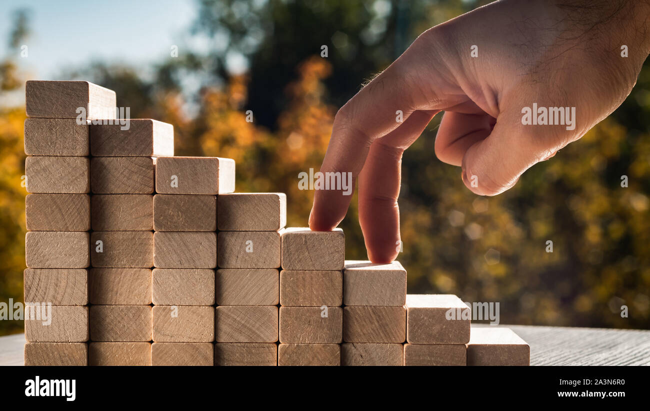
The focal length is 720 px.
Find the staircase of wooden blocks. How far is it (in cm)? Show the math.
Location: (200, 261)
Opposite edges: (28, 194), (528, 362)
Span in the image = sqrt((528 - 28)^2 + (362 - 194)^2) = 527 px
Real span ≈ 20.7 cm
Distance from the camera = focal length * real span / span in the image = 720 * 20.7 / 527 = 28.3 cm
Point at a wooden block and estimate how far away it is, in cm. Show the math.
Location: (68, 99)
Opposite edges: (25, 97), (116, 103)
Span in the image = sqrt((116 - 25)^2 + (103 - 97)^2) = 91 px
Real span ≈ 3.6 cm
Distance from the camera = focal length * real span / span in the image = 720 * 3.6 / 91 = 28.5 cm
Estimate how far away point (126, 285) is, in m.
0.282
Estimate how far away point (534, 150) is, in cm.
25.6
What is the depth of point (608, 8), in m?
0.246
